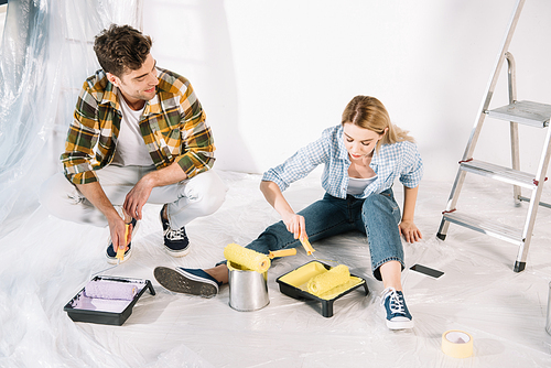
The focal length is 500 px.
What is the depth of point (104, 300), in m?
1.608
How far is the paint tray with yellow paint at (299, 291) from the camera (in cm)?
169.9
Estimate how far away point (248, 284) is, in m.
1.611
